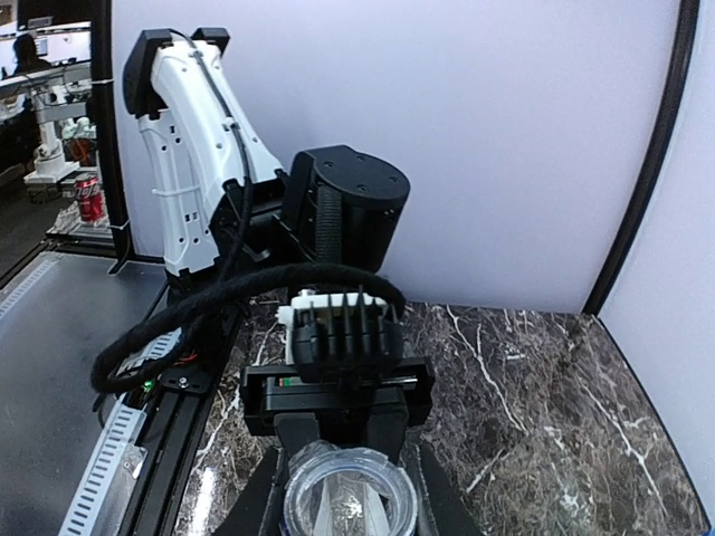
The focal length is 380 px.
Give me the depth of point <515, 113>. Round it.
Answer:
approx. 55 centimeters
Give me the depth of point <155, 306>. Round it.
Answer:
approx. 59 centimeters
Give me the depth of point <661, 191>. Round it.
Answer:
approx. 55 centimeters
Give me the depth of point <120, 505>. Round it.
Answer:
approx. 31 centimeters
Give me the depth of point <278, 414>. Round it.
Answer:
approx. 17 centimeters
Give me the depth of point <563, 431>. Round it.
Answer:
approx. 45 centimeters
